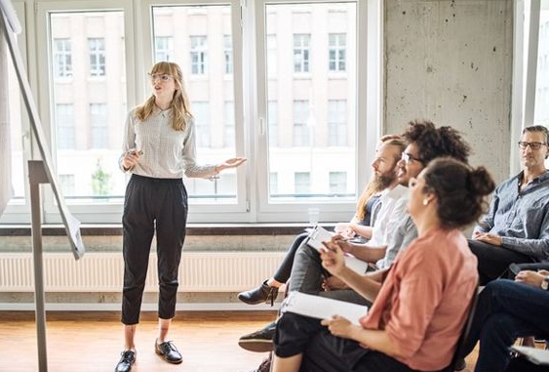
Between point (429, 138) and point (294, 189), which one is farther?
point (294, 189)

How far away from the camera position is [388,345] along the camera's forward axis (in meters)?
1.57

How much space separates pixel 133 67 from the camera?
368 centimetres

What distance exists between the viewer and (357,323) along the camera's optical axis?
174 cm

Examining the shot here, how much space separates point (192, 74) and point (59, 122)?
1030 millimetres

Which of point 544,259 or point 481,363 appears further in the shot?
point 544,259

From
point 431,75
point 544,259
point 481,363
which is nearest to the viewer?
point 481,363

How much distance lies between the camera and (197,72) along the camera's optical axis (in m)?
3.73

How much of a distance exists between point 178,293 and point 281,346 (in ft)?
6.69

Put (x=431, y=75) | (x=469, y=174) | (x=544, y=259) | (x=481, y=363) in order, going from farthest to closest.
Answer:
(x=431, y=75)
(x=544, y=259)
(x=481, y=363)
(x=469, y=174)

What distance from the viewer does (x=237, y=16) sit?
3.62 metres

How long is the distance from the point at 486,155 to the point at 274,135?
56.8 inches

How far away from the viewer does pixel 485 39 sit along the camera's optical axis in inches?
135

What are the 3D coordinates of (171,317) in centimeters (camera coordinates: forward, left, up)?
(305, 60, -76)

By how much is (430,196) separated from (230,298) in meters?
2.42

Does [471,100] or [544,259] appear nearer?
[544,259]

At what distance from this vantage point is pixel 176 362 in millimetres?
2963

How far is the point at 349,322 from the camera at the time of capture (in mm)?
1695

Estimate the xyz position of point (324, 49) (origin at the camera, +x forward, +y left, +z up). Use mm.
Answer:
(3702, -349, 958)

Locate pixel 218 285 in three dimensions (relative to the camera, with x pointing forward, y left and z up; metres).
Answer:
(3.61, 0.38, -0.68)

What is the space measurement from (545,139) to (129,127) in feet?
7.40

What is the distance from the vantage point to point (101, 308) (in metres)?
3.78

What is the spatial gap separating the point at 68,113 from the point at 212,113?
3.41 feet
